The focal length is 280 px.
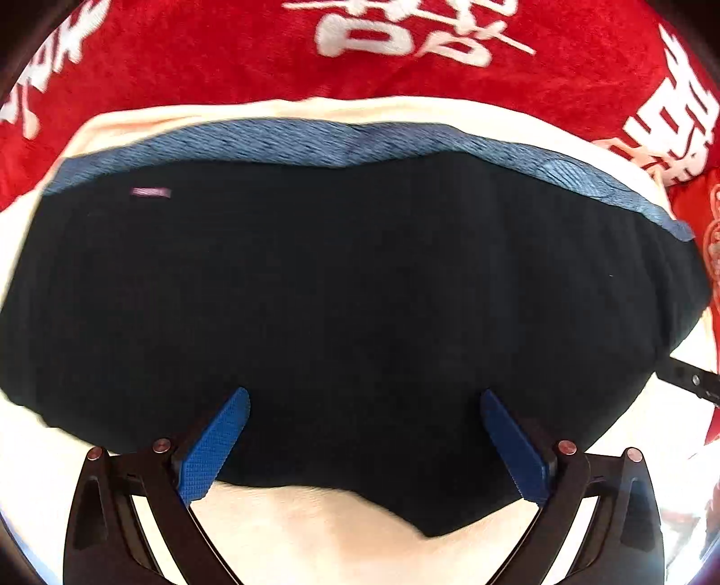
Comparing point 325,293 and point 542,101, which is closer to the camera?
point 325,293

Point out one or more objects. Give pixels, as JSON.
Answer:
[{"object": "small pink label", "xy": [151, 192]}, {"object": "blue ribbed waistband", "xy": [315, 144]}, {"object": "cream cloth", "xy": [315, 509]}]

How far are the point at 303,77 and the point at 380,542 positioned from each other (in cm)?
28.8

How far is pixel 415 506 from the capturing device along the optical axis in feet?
0.370

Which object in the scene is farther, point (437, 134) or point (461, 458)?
point (437, 134)

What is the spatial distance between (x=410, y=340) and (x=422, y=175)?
98 mm

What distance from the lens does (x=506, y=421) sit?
94mm

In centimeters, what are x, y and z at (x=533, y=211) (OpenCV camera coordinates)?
(11.7, -6.5, 15.6)

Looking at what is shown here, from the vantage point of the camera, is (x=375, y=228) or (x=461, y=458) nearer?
(x=461, y=458)

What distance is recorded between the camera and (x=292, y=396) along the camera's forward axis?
0.418ft

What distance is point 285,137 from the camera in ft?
0.449

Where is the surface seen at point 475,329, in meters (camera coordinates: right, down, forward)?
(0.059, 0.012, 0.135)

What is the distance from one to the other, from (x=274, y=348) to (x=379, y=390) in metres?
0.055

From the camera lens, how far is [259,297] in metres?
0.138

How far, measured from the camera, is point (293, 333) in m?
0.135

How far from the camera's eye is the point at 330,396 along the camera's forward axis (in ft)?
0.421

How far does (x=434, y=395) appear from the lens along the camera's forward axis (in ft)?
0.417

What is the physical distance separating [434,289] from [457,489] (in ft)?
0.346
